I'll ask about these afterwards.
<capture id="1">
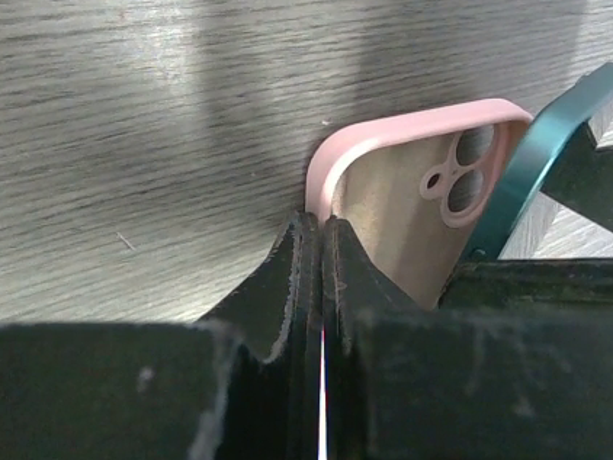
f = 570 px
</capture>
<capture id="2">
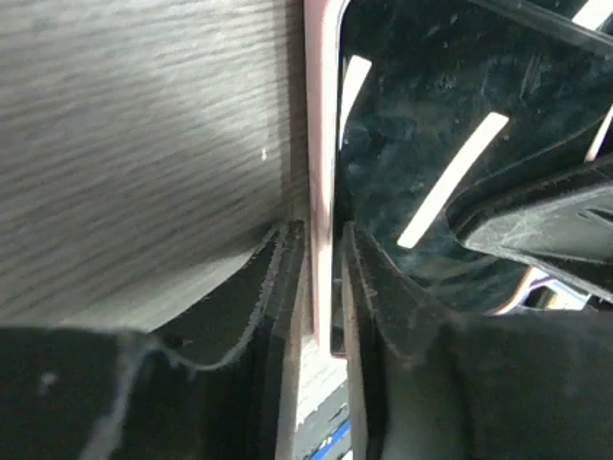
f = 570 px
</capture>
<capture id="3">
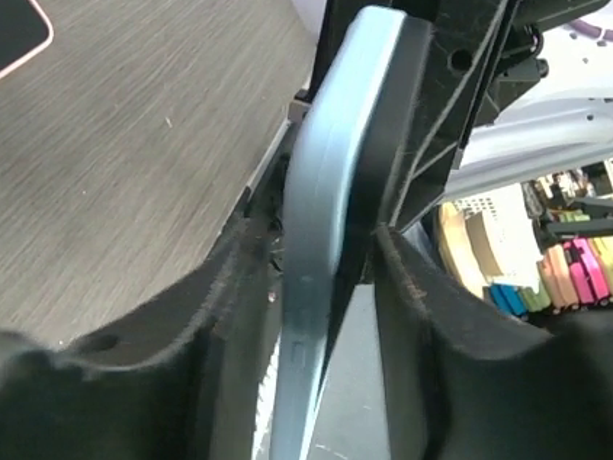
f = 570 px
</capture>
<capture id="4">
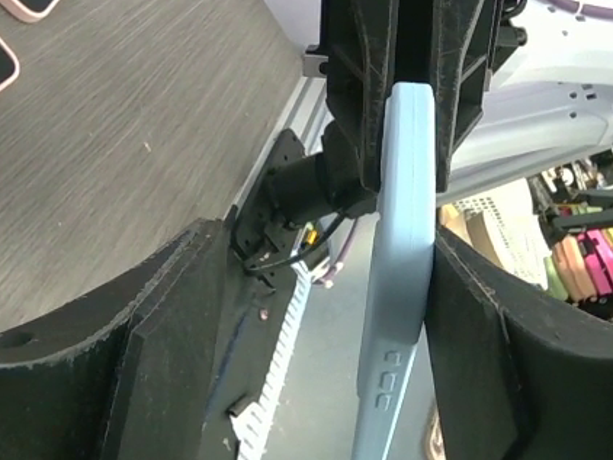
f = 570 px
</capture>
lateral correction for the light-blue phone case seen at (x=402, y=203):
right
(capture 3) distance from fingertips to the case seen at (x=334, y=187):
0.041 m
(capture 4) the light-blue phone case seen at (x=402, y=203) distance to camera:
0.125 m
